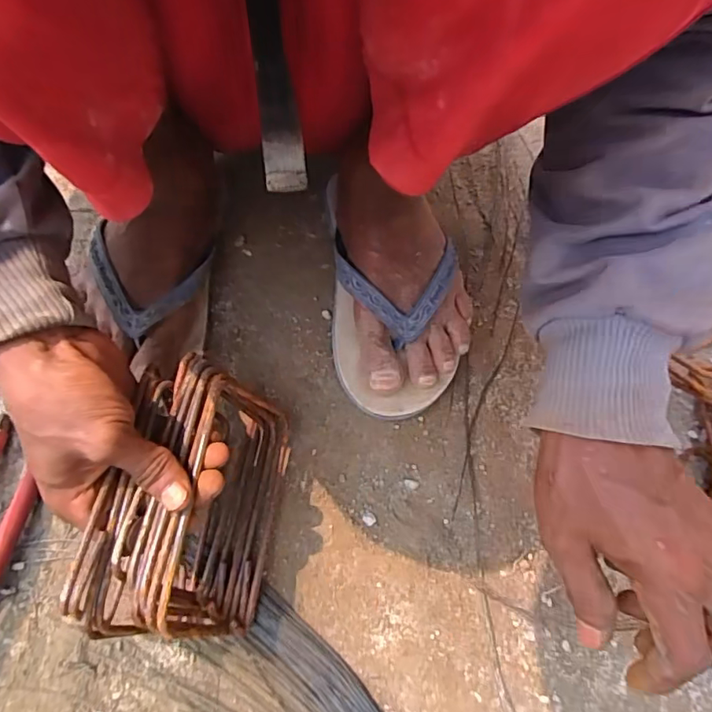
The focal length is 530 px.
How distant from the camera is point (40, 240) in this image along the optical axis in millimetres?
281

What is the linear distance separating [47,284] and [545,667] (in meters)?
0.388

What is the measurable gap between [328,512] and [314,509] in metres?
0.011

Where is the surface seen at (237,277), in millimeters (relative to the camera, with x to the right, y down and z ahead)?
(-106, -70, 460)

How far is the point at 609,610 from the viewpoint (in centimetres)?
28.0

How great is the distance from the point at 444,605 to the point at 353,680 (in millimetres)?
77

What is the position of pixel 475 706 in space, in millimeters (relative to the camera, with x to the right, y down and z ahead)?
(74, 222, 341)

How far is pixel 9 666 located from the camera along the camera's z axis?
323mm

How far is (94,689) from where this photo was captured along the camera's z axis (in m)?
0.324

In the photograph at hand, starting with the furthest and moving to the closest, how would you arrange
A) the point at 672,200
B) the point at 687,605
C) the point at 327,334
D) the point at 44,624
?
the point at 327,334
the point at 44,624
the point at 672,200
the point at 687,605

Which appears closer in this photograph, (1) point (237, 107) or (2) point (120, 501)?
(2) point (120, 501)

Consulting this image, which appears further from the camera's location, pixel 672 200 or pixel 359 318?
pixel 359 318

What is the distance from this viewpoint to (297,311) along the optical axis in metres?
0.454

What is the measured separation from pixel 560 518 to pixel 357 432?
0.175 meters

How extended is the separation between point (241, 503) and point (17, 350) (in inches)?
7.31

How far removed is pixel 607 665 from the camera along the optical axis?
1.200ft

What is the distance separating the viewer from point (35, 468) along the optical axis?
10.16 inches

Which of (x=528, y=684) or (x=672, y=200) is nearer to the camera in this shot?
(x=672, y=200)

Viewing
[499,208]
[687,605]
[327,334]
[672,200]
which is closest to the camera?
[687,605]

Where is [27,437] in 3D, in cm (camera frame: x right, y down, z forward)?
(-16.5, 4.1, 25.3)

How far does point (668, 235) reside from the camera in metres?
0.275

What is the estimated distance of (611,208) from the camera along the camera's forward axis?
279 mm

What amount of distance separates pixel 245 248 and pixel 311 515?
0.805 ft
